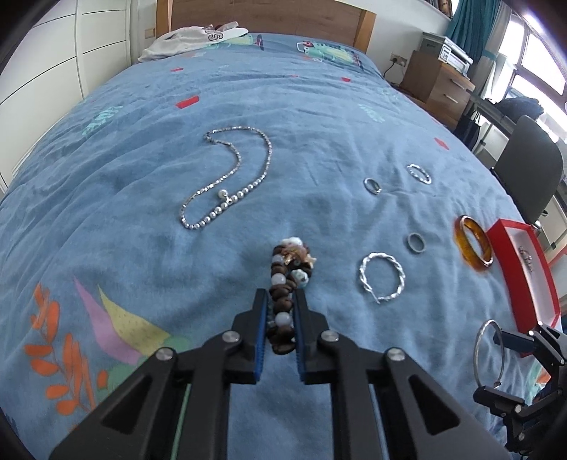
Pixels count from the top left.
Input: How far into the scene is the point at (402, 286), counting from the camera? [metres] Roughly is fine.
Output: around 0.15 metres
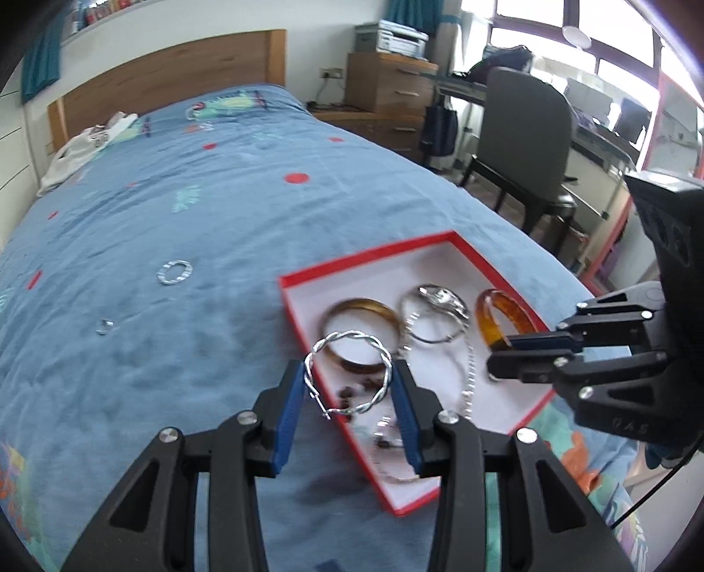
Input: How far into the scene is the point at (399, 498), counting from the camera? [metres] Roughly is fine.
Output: around 0.15 metres
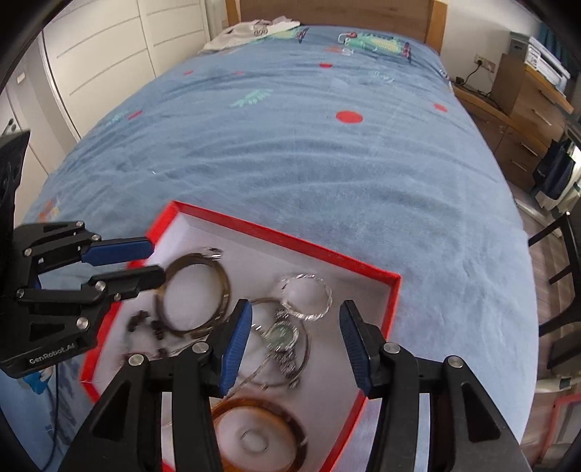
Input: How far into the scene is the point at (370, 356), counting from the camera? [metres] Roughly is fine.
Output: around 0.07 metres
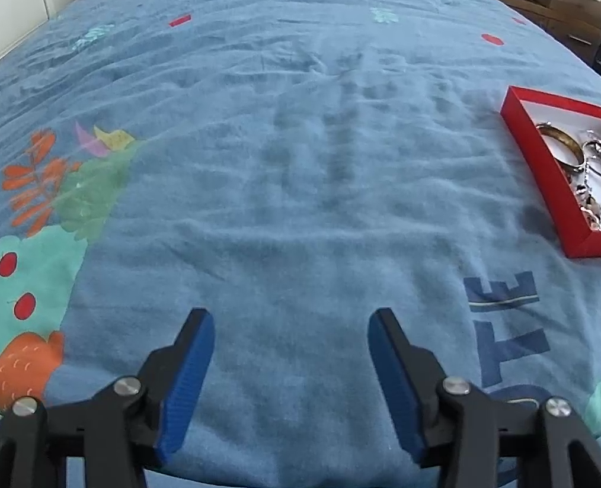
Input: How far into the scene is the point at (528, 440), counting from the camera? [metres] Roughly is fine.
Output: around 0.06 metres
